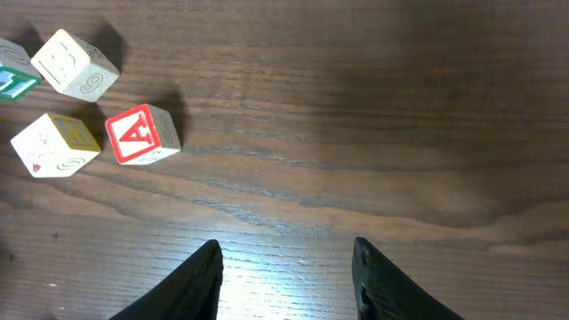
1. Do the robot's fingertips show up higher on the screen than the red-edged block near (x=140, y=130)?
No.
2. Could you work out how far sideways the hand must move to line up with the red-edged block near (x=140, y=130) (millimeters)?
Left by 86 millimeters.
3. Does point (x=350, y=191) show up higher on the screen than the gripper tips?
Yes.
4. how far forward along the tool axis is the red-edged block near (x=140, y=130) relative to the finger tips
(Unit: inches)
3.7 inches.
